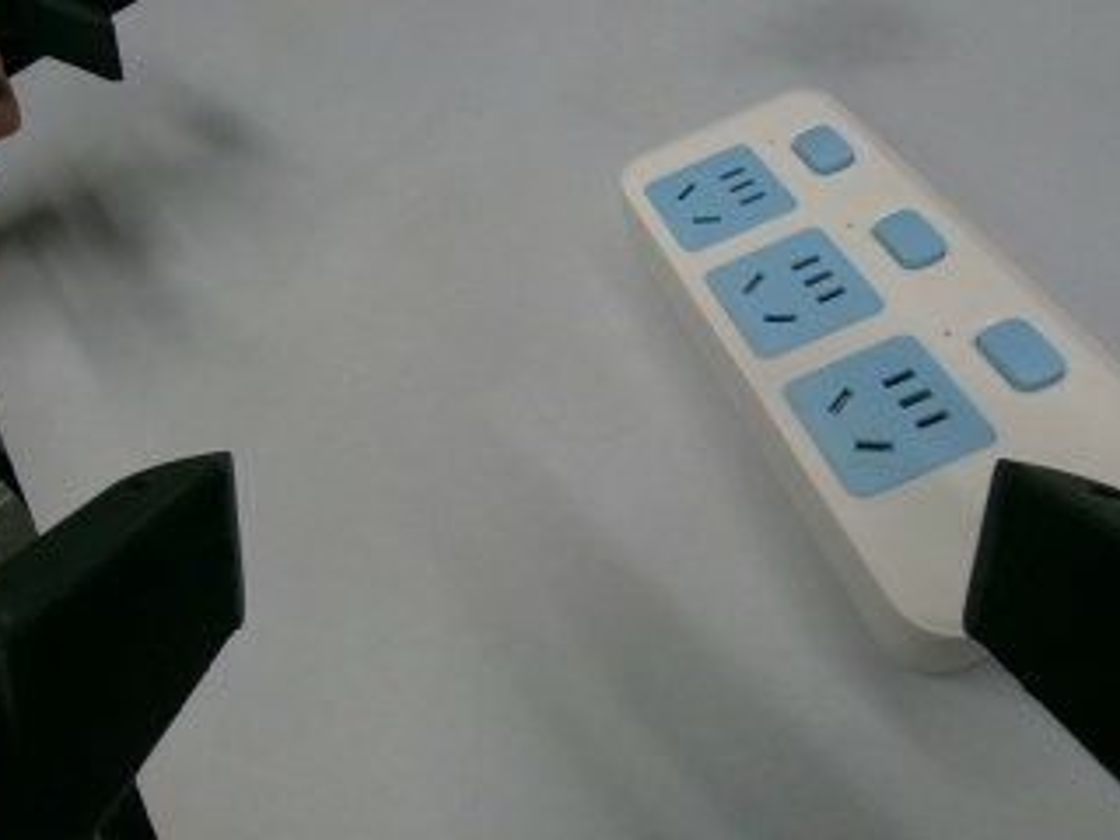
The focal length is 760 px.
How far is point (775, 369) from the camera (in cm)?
18.2
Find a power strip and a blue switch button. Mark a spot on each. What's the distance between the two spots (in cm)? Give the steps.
Power strip: at (904, 365), depth ≈ 17.3 cm
Blue switch button: at (1023, 355), depth ≈ 16.4 cm
Offset in the image plane ≈ 2.2 cm
Depth offset = 17.3 - 16.4 = 0.9 cm
Straight-line distance = √(offset in the image plane² + depth offset²) = √(2.2² + 0.9²) = 2.4 cm
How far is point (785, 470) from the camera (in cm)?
18.5
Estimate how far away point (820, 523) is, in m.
0.172
